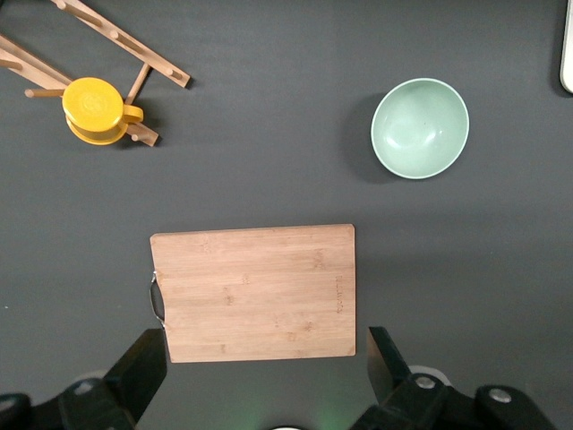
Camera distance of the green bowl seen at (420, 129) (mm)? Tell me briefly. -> Estimated at 513 mm.
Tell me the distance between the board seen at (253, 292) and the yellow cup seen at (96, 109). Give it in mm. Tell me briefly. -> Just about 351 mm.
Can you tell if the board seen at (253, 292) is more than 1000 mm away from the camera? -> No.
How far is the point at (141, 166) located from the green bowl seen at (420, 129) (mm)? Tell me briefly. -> I'd say 431 mm.
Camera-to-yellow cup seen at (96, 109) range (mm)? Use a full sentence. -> The camera is 424 mm from the yellow cup seen at (96, 109).
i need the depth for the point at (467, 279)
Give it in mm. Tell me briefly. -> Approximately 588 mm.
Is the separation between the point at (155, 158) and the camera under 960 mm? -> Yes.
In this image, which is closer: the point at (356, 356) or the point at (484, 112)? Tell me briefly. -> Pretty sure it's the point at (484, 112).
